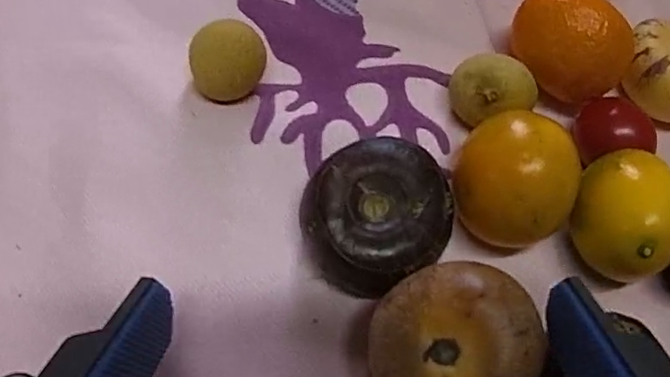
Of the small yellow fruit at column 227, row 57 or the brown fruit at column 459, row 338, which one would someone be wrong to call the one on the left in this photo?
the brown fruit
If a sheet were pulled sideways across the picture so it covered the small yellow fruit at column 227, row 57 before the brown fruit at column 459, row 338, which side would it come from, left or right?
left
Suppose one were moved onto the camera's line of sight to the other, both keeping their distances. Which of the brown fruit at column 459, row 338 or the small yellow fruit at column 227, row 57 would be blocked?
the small yellow fruit
